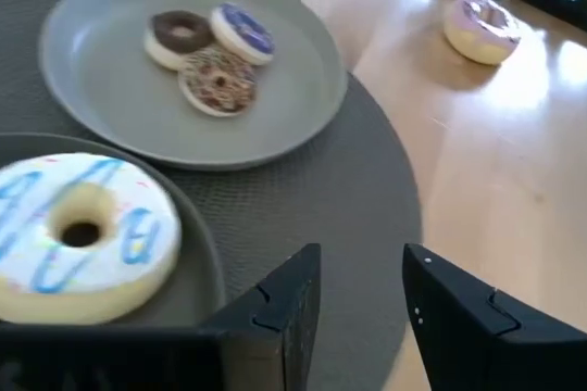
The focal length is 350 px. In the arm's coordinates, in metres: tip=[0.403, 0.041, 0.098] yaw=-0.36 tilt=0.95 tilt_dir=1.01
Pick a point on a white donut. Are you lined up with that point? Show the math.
White donut: pixel (55, 275)
Where the gripper would land if lowered straight down: (291, 330)
Gap right in the image ≈ -0.104 m
Gap up in the image ≈ 0.007 m
Image right, in the arm's axes = (cos(yaw), sin(yaw)) = (cos(-0.36), sin(-0.36)) = (0.936, -0.352)
Image up, in the arm's axes = (-sin(yaw), cos(yaw)) = (0.352, 0.936)
Move = gap right × image right + gap up × image up = -0.104 × (0.936, -0.352) + 0.007 × (0.352, 0.936) = (-0.095, 0.043) m
Target = tip + move = (0.403, 0.041) + (-0.095, 0.043) = (0.308, 0.084) m
Length of the move = √((-0.095)² + 0.043²) = 0.104 m
Lined up (within 0.02 m)? 0.104 ≥ 0.02, so no
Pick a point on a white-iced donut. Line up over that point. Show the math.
White-iced donut: pixel (482, 26)
Where the gripper would land if lowered straight down: (291, 330)
Gap right in the image ≈ 0.163 m
Gap up in the image ≈ 0.278 m
Image right, in the arm's axes = (cos(yaw), sin(yaw)) = (cos(-0.36), sin(-0.36)) = (0.936, -0.352)
Image up, in the arm's axes = (-sin(yaw), cos(yaw)) = (0.352, 0.936)
Move = gap right × image right + gap up × image up = 0.163 × (0.936, -0.352) + 0.278 × (0.352, 0.936) = (0.250, 0.203) m
Target = tip + move = (0.403, 0.041) + (0.250, 0.203) = (0.653, 0.244) m
Length of the move = √(0.250² + 0.203²) = 0.322 m
Lined up already (within 0.02 m)? 0.322 ≥ 0.02, so no
